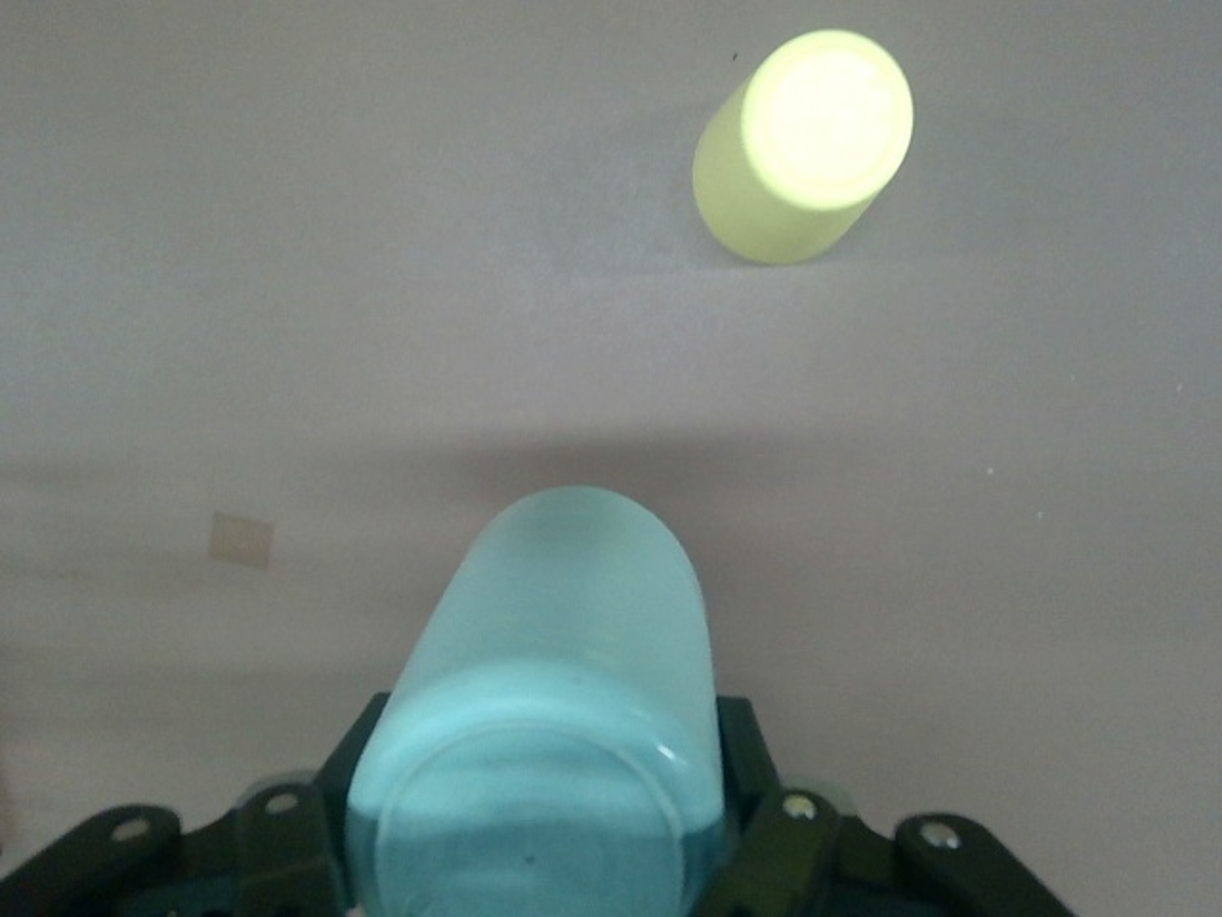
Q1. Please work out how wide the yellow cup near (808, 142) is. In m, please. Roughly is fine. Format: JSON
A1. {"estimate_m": 0.06}

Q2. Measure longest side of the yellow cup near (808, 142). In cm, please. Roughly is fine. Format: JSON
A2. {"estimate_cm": 10}

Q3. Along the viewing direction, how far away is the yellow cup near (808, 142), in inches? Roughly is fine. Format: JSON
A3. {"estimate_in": 9}

